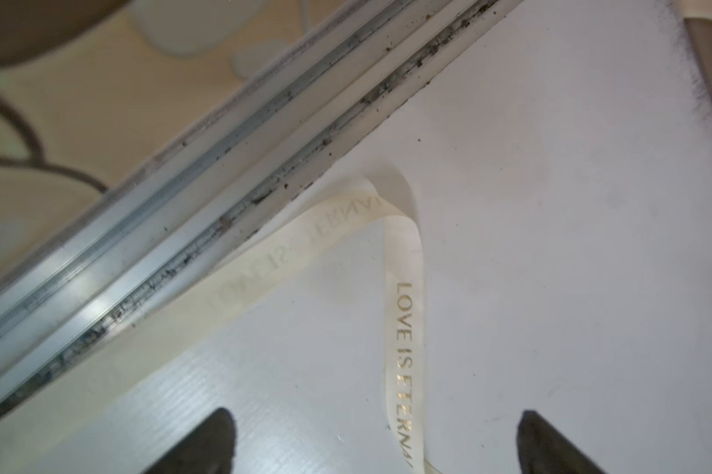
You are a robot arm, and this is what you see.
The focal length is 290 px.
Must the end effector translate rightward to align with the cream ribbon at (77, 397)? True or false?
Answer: false
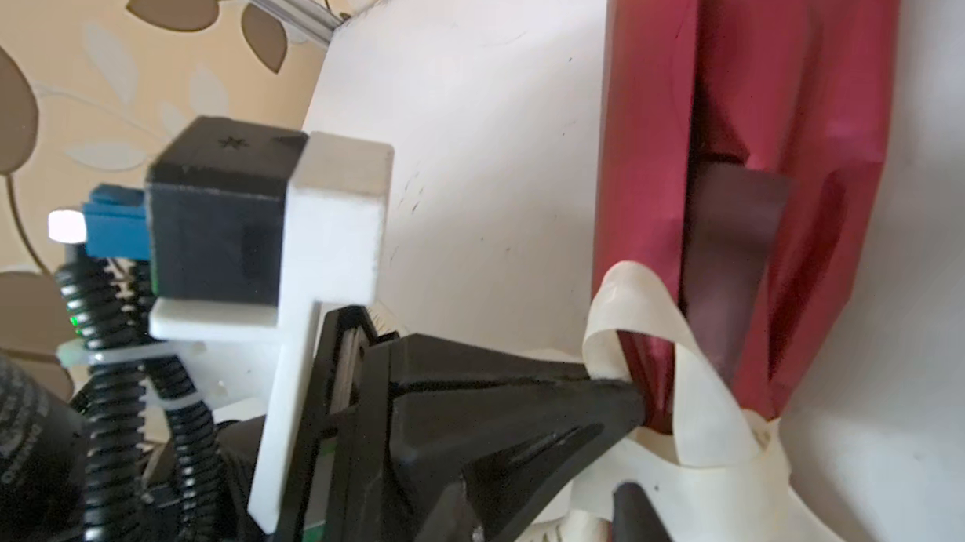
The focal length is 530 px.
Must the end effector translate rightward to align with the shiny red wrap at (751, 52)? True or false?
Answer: true
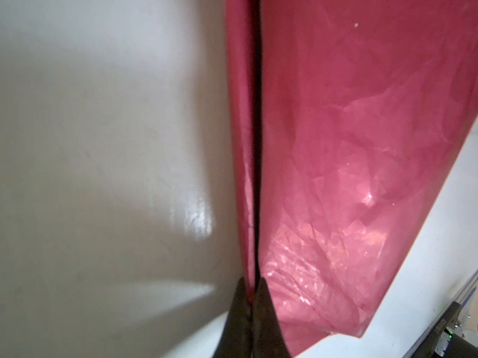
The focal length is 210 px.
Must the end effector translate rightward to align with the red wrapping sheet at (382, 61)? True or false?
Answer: true
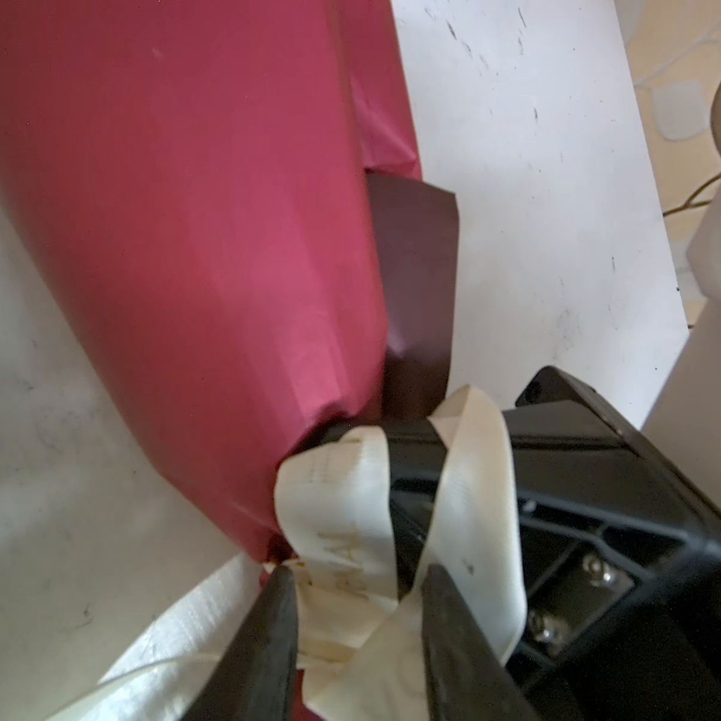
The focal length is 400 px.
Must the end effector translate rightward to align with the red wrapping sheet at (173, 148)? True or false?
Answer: false
